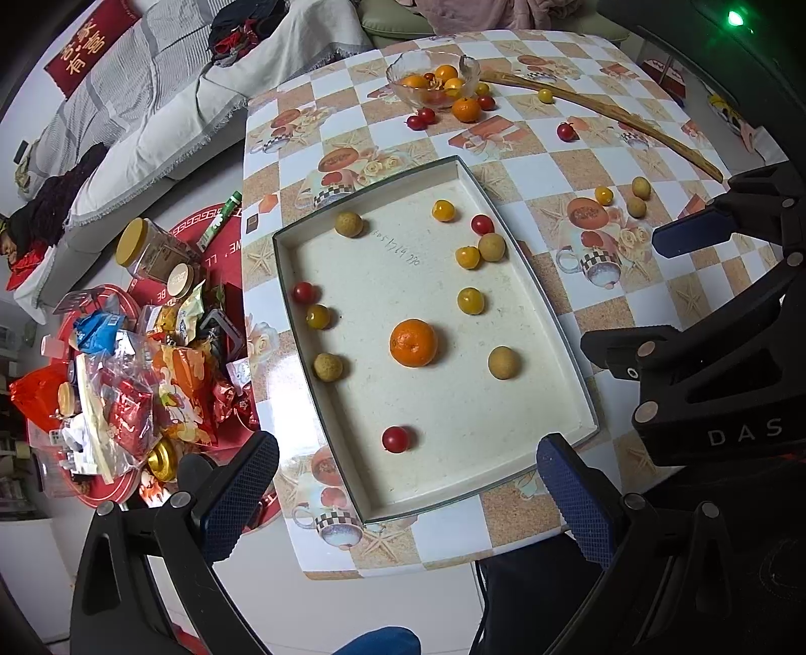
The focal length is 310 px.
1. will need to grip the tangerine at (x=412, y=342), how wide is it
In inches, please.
1.5 inches.
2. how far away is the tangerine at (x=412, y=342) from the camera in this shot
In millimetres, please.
241 millimetres.
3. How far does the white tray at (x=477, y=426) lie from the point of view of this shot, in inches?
10.0 inches.
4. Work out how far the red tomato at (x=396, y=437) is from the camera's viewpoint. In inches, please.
9.6 inches.
